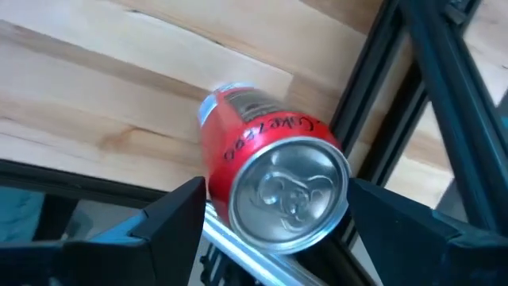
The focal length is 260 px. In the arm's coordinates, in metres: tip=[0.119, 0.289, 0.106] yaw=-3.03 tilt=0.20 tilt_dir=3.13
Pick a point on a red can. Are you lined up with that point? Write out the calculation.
Red can: pixel (274, 179)
Where the gripper would land: (283, 187)
Error right in the image ~ -0.006 m
Error up in the image ~ 0.007 m
Image right, in the arm's axes = (cos(yaw), sin(yaw)) = (cos(-3.03), sin(-3.03)) = (-0.994, -0.111)
Image up, in the arm's axes = (-sin(yaw), cos(yaw)) = (0.111, -0.994)
Move = error right * image right + error up * image up = -0.006 * (-0.994, -0.111) + 0.007 * (0.111, -0.994) = (0.007, -0.006) m
Target = tip + move = (0.119, 0.289) + (0.007, -0.006) = (0.126, 0.283) m
Distance to move = sqrt(0.007**2 + (-0.006)**2) = 0.009 m
Lined up (within 0.02 m)? 0.009 < 0.02, so yes
